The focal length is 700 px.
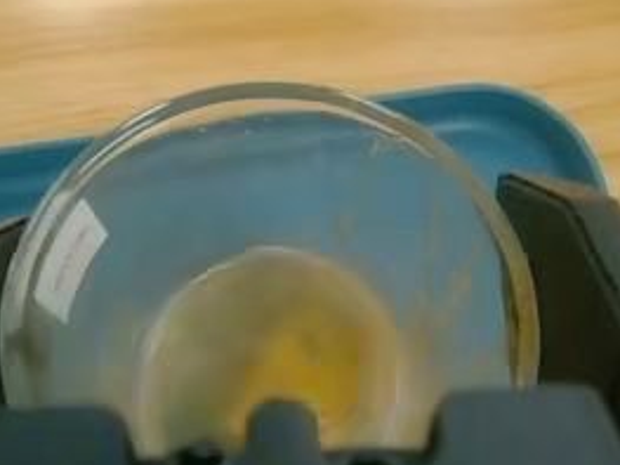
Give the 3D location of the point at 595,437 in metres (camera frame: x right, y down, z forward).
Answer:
(0.022, 0.016, 0.055)

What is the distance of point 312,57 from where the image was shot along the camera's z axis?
237 millimetres

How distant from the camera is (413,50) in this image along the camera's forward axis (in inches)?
9.44

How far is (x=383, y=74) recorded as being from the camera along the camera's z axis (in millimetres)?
236

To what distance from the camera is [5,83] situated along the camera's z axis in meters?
0.226

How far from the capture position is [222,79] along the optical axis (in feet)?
0.761

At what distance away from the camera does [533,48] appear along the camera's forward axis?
24.3cm

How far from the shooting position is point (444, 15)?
0.245 m

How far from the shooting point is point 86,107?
0.738ft

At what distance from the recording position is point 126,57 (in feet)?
0.763
